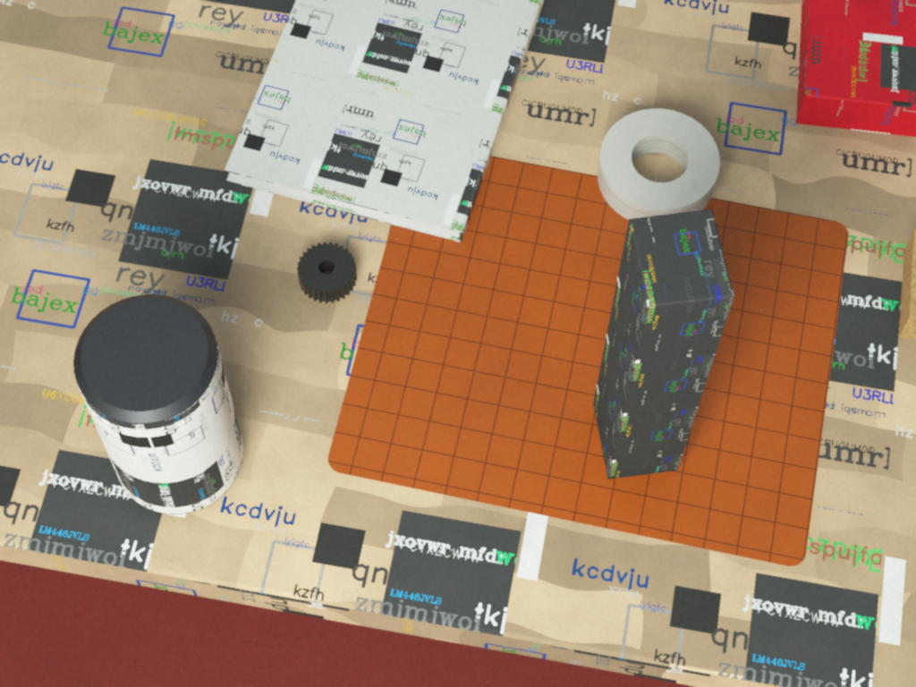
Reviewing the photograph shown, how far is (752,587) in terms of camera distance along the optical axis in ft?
2.826

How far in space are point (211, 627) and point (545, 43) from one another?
3.071 feet

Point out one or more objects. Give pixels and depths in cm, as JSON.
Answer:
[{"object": "can", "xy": [160, 402], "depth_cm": 77.0}, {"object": "box", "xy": [660, 340], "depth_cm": 74.5}]

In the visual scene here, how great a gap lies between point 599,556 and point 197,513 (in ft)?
0.678

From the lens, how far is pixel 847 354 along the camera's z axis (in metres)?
0.921

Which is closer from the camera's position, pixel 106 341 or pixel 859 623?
pixel 106 341

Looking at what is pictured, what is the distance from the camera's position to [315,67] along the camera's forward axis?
98.6 cm

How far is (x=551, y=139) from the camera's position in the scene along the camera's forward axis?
0.980m

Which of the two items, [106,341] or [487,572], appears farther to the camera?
[487,572]

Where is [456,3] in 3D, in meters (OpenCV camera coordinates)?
(-0.001, -0.201, 1.008)

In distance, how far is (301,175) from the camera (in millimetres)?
953

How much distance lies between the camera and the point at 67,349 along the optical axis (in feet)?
3.010

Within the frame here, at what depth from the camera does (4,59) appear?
100.2cm

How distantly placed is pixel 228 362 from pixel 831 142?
1.200ft

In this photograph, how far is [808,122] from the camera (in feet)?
3.226

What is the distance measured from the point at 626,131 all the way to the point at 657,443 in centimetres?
20.1

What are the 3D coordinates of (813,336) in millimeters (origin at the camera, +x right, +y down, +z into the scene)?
(192, -4, 925)
